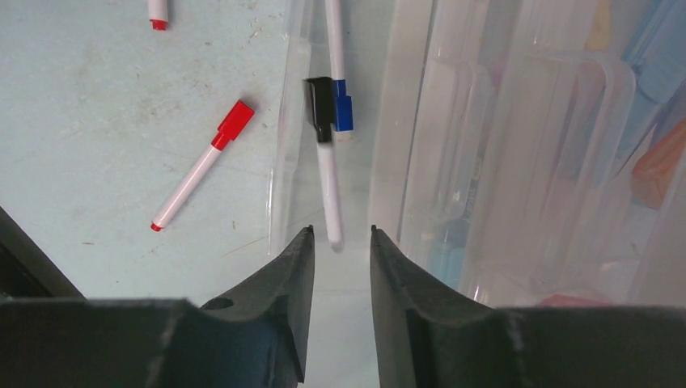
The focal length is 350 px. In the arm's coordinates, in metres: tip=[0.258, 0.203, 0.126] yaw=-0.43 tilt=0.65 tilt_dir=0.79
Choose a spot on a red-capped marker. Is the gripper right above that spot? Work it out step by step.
Red-capped marker: at (239, 116)
Spot straight below the gripper: (302, 173)
Offset right in the image ≈ -0.042 m
Offset up in the image ≈ 0.043 m
Image right, in the arm's axes = (cos(yaw), sin(yaw)) = (cos(-0.43), sin(-0.43)) = (0.909, -0.417)
Image up, in the arm's axes = (-sin(yaw), cos(yaw)) = (0.417, 0.909)
Move = offset right × image right + offset up × image up = -0.042 × (0.909, -0.417) + 0.043 × (0.417, 0.909) = (-0.020, 0.057) m
New position = tip + move = (0.258, 0.203) + (-0.020, 0.057) = (0.238, 0.260) m
Distance to move = √((-0.020)² + 0.057²) = 0.060 m
Lined up (within 0.02 m)? 0.060 ≥ 0.02, so no
